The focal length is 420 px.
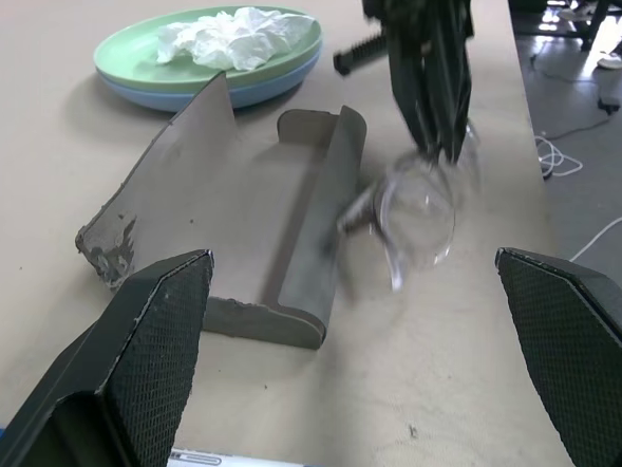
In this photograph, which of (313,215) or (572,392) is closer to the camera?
(572,392)

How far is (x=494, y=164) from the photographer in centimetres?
26.1

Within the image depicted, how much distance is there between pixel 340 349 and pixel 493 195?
0.13 meters

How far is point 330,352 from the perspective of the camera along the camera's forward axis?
0.17m

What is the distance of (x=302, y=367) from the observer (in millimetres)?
168

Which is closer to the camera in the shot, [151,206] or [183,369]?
[183,369]

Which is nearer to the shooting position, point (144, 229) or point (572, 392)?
point (572, 392)

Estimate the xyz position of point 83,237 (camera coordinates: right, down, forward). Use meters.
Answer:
(-0.070, 0.001, 0.129)

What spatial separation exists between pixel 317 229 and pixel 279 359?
0.189 ft

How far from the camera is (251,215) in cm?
23.2

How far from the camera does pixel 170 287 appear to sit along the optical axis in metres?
0.08

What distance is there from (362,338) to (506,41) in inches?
14.61

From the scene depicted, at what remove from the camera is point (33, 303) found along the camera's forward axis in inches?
7.84

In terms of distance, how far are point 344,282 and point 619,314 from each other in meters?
0.14

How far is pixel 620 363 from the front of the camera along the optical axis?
6.0cm

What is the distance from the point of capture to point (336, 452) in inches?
5.80

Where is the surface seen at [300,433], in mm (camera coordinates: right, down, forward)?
(-4, 73, 152)

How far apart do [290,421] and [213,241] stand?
0.09 m

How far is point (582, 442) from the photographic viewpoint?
70 mm

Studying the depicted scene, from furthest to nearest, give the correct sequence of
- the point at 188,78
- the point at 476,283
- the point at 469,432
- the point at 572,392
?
the point at 188,78 > the point at 476,283 > the point at 469,432 > the point at 572,392

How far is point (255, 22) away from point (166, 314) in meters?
0.29

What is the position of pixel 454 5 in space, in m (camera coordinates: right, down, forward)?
(0.065, -0.103, 0.183)

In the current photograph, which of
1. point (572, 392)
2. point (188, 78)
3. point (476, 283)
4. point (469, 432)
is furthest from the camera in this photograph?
point (188, 78)
